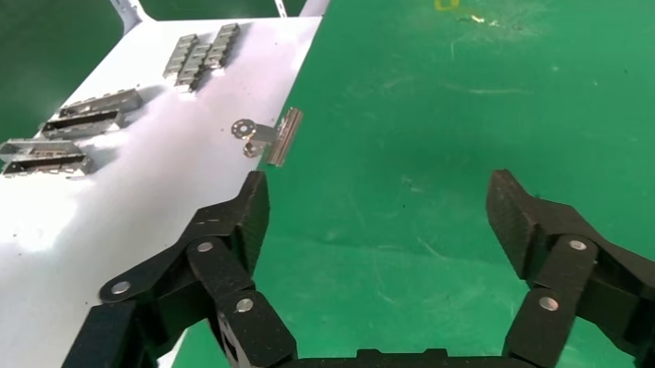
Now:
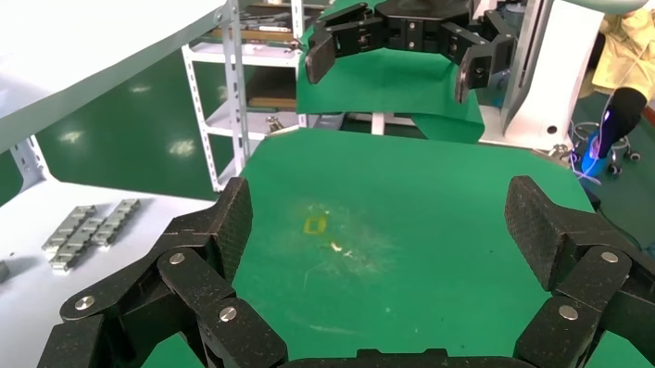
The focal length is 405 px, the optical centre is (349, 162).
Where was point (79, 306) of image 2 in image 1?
on the gripper
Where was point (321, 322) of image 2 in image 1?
[480, 86]
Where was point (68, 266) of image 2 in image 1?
[191, 88]
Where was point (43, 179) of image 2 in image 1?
[139, 20]
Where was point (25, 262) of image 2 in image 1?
[152, 90]
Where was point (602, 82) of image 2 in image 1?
out of view
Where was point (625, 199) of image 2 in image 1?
out of view
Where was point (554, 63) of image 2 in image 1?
out of view
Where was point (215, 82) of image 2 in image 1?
out of view
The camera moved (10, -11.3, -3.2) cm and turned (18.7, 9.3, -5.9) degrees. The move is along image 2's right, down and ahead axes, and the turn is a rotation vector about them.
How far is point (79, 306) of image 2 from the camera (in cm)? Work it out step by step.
In image 1: it moves with the camera, so can't triangulate
Depth by eye: about 9.2 cm
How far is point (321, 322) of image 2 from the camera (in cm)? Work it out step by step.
In image 1: (480, 86)
Lens distortion: small
Without the rotation = (480, 86) rotated by (-18.7, -9.3, 5.9) degrees = (410, 230)
Disparity in y = 230 - 322 = -92 px
Pixels from centre = 230 - 162 = 68 px
Depth = (focal length * move down - pixels from centre * move ahead) / disparity = (405 * (-11.3) - 68 * (-3.2)) / (-92) = (-4576.5 - (-217.6)) / (-92) = -4358.9 / (-92) = 47.4 cm
